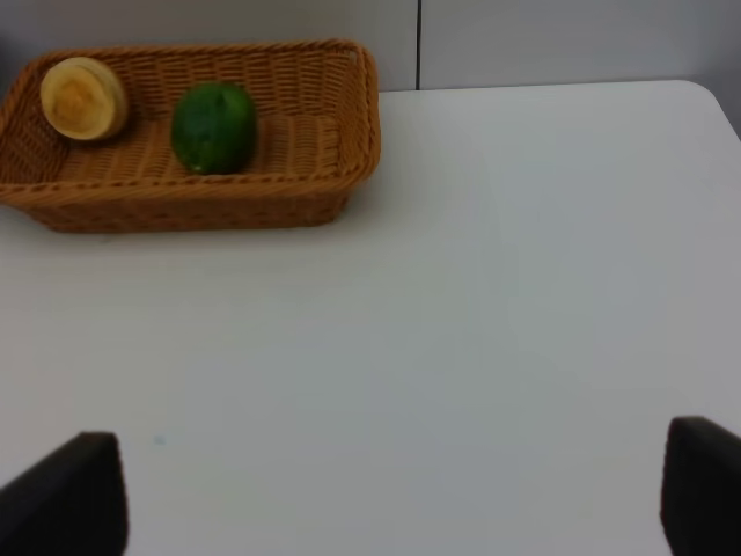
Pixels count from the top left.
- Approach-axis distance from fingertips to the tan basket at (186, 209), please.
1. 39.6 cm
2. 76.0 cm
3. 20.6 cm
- 1.
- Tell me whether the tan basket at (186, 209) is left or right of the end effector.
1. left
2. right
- 1.
